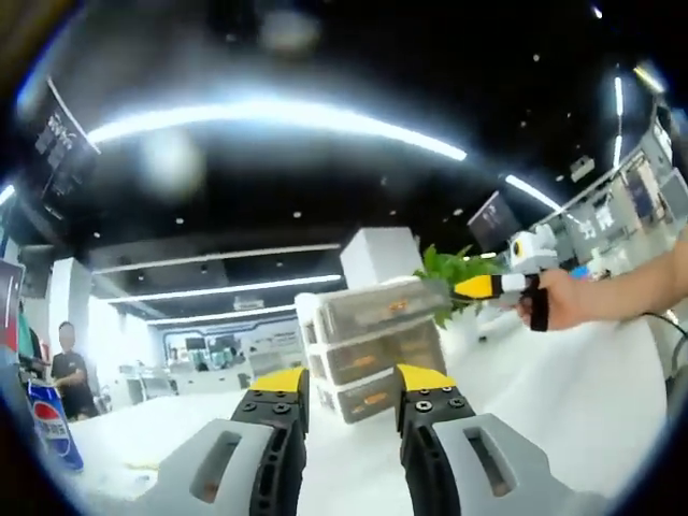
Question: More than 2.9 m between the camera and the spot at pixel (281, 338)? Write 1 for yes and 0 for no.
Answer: 1

